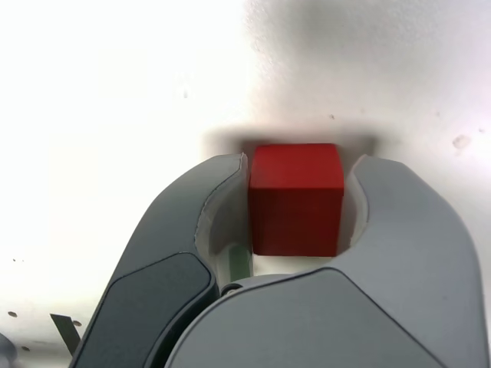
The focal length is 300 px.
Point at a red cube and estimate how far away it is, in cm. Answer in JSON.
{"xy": [297, 180], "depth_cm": 12.1}
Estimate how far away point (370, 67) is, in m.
0.128
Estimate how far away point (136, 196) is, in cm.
18.4
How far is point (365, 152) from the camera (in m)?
0.149
